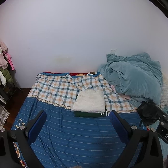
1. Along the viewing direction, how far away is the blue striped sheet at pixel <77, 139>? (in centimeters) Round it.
approx. 67 centimetres
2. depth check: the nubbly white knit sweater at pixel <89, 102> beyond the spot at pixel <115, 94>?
nope
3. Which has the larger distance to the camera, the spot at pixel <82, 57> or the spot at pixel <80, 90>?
the spot at pixel <82, 57>
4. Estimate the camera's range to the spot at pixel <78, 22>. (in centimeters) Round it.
approx. 104 centimetres
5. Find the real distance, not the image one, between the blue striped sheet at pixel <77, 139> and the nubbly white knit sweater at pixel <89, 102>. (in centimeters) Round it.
approx. 47 centimetres
